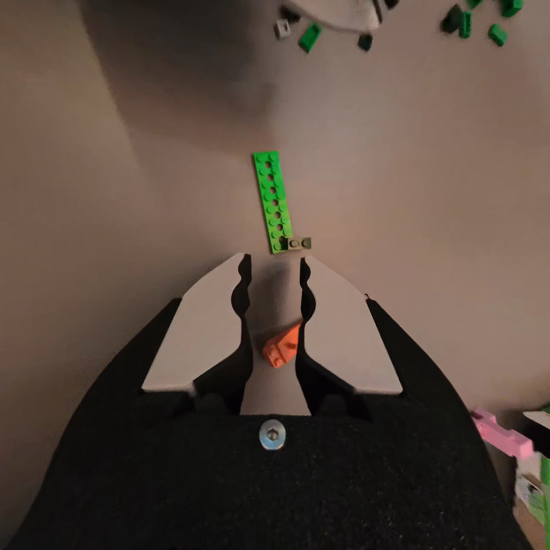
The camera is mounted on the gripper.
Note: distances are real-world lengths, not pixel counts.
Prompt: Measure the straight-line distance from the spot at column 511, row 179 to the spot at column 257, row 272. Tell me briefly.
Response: 245 mm or so.

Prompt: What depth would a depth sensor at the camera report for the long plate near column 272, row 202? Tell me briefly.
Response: About 152 mm.

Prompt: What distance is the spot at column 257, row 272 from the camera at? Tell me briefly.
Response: About 154 mm from the camera.

